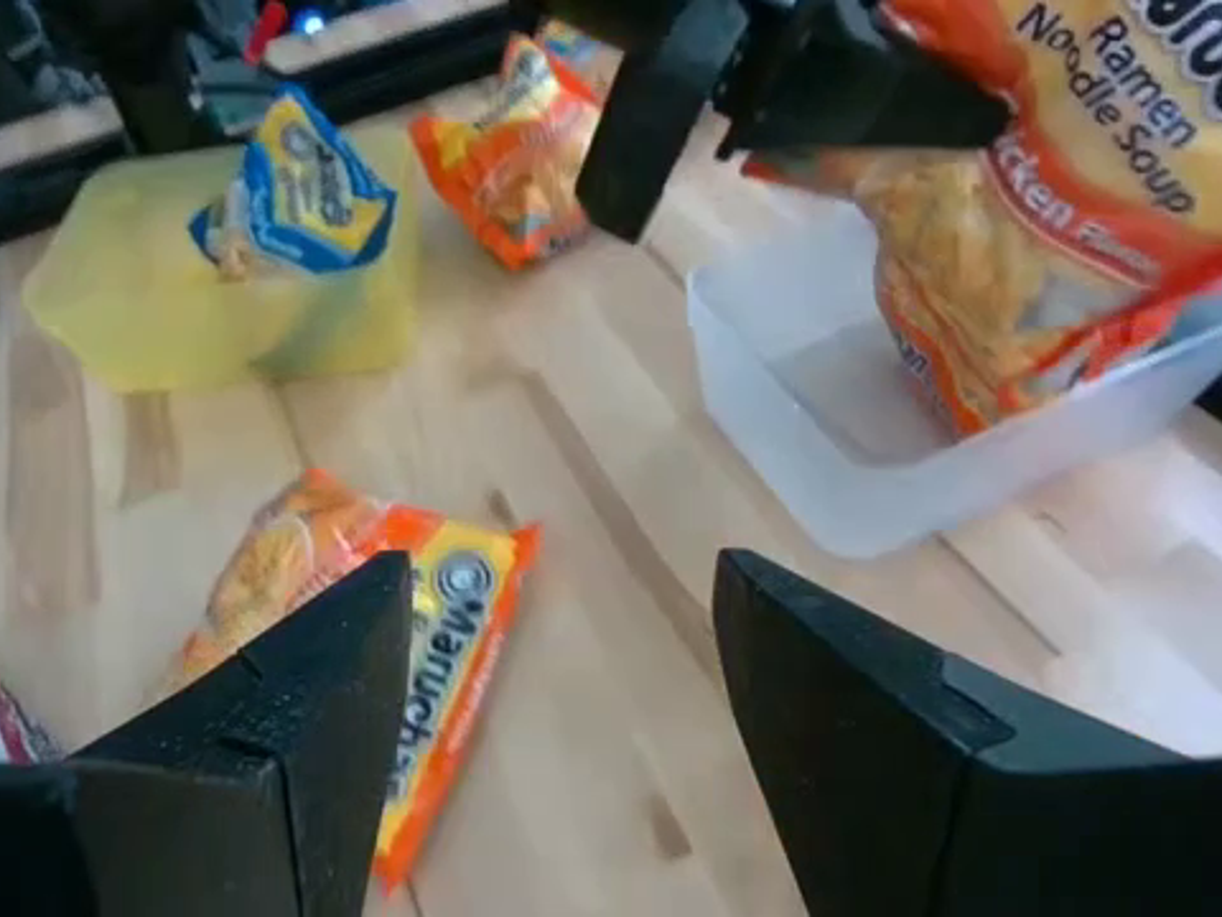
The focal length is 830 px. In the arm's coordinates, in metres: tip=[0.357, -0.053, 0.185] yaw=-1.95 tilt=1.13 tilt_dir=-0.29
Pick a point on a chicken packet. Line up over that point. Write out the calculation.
Chicken packet: pixel (324, 526)
Spot straight below the gripper: below the picture
Gap right in the picture ≈ -0.106 m
Gap up in the picture ≈ 0.136 m
Picture right, in the arm's axes = (cos(yaw), sin(yaw)) = (cos(-1.95), sin(-1.95)) = (-0.370, -0.929)
Picture up, in the arm's axes = (-sin(yaw), cos(yaw)) = (0.929, -0.370)
Move = gap right × picture right + gap up × picture up = -0.106 × (-0.370, -0.929) + 0.136 × (0.929, -0.370) = (0.166, 0.048) m
New position = tip + move = (0.357, -0.053) + (0.166, 0.048) = (0.523, -0.005) m
Length of the move = √(0.166² + 0.048²) = 0.173 m
Already lined up (within 0.02 m)? 0.173 ≥ 0.02, so no
